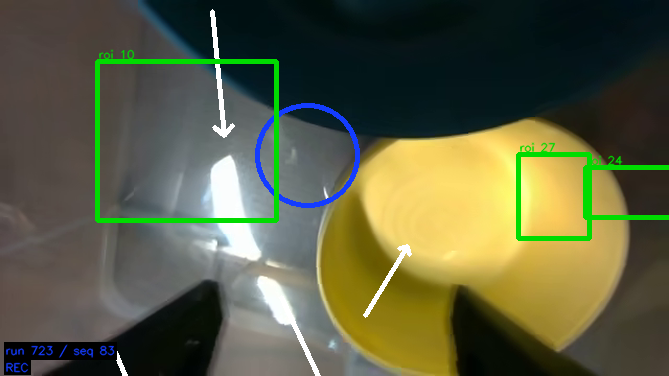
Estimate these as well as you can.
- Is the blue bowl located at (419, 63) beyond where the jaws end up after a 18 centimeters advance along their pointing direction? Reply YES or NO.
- NO.
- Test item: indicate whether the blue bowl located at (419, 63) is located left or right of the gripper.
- Right.
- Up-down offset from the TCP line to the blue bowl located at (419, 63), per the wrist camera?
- Up by 6.0 centimeters.
